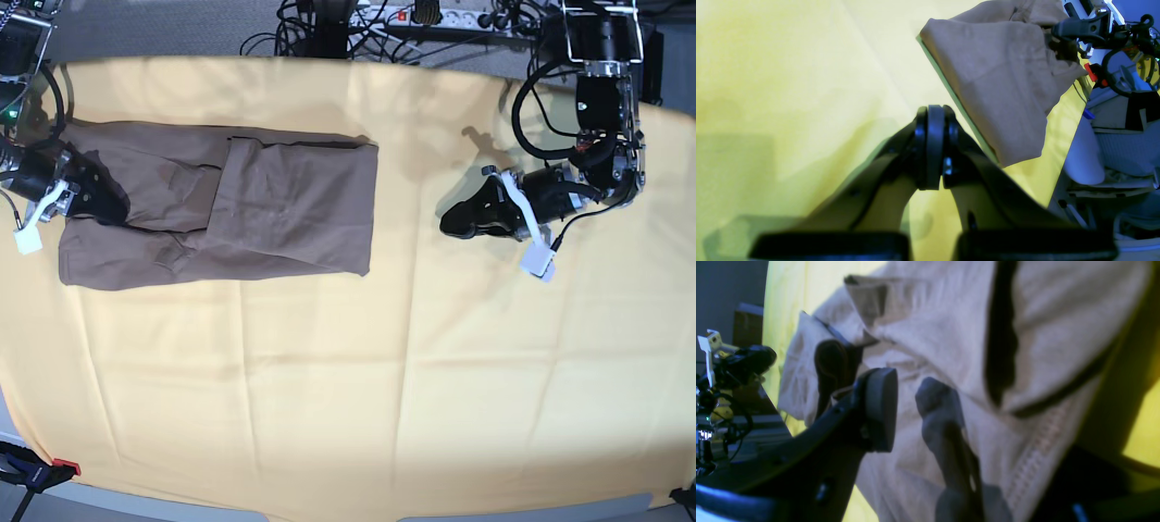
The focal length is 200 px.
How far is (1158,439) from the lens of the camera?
0.062 metres
